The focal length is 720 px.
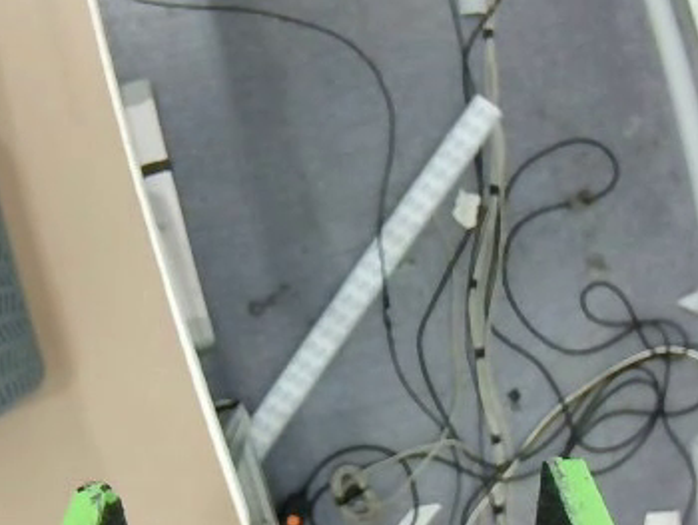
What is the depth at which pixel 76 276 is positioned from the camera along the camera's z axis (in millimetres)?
464

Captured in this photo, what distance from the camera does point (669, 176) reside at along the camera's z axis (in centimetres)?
139.8

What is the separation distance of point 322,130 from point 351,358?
434 millimetres

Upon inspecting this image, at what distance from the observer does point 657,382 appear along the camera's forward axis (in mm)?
1396

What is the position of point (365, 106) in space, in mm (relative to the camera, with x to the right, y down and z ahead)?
(32, -298, 1374)

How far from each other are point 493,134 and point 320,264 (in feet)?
1.369

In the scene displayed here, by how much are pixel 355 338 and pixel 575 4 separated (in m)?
0.813

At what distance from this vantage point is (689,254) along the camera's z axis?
139.9 centimetres

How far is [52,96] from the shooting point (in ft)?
1.516

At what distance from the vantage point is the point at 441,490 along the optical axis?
1.369 metres

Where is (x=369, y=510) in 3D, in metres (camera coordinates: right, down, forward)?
(0.041, 0.480, 1.361)

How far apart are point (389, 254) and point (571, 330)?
1.283 ft

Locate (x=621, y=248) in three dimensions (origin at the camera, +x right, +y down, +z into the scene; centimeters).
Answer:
(54.5, -3.6, 139.3)

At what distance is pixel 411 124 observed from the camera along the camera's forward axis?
137.7cm

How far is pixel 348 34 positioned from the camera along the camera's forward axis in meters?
1.370

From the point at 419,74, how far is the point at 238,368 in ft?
2.172

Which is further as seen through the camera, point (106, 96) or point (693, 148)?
point (693, 148)

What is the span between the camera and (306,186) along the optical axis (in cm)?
137.0

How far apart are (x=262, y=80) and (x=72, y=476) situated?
1027mm

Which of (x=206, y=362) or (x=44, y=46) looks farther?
(x=206, y=362)
